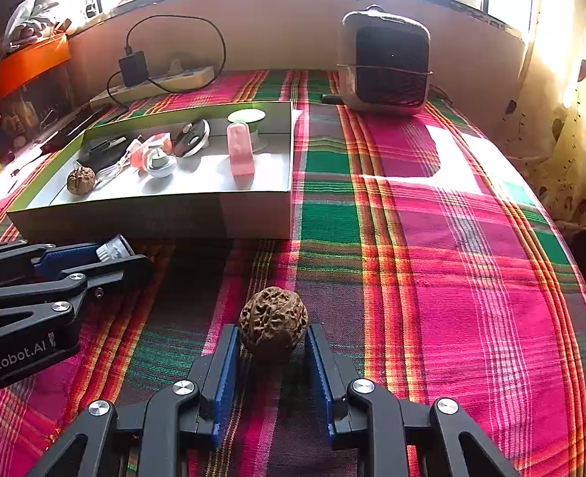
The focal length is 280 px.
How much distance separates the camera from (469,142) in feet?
0.98

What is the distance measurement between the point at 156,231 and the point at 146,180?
82mm

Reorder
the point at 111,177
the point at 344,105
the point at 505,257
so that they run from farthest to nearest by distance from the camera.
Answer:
the point at 344,105
the point at 111,177
the point at 505,257

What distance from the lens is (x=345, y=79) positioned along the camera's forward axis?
0.30 m

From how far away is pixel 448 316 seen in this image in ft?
0.44

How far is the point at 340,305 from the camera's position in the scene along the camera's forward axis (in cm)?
14.0

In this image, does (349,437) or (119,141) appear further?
(119,141)

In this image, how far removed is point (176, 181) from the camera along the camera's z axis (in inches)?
8.53

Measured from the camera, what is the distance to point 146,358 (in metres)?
0.12

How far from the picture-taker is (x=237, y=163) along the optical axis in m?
0.20

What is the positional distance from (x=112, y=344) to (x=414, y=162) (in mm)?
276

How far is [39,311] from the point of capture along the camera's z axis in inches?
2.51

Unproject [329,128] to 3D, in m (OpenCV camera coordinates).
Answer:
(0.041, -0.118, 0.286)

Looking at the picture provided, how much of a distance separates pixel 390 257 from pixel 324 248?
0.132ft

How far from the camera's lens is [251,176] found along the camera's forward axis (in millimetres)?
217

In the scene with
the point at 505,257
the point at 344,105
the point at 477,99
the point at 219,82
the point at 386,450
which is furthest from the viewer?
the point at 477,99

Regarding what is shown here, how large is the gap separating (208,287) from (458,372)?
0.460ft

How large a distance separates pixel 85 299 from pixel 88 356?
48 mm

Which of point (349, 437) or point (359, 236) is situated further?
point (359, 236)

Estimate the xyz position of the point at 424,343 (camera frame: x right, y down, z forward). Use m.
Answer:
(0.068, 0.051, 0.125)

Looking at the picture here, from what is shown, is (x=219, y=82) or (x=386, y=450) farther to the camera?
(x=219, y=82)

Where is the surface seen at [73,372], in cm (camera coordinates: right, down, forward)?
(-11.7, 7.0, 10.5)

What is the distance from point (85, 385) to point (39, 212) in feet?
0.45
